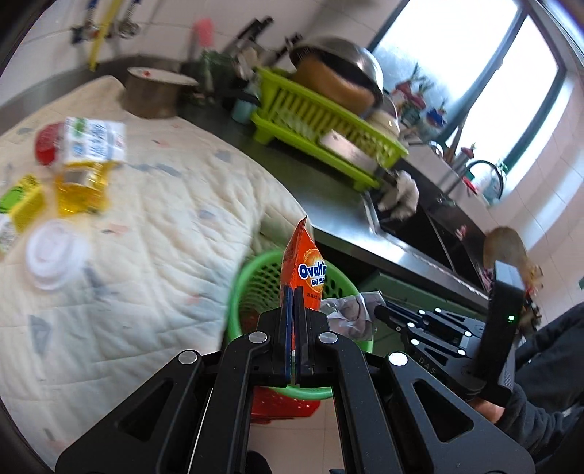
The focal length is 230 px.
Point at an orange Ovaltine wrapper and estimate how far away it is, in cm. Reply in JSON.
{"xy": [303, 264], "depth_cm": 13.9}
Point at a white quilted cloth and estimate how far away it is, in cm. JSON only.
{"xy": [193, 206], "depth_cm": 28.6}
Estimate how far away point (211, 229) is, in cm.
27.7
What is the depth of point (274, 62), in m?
0.603
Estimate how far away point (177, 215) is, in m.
0.262
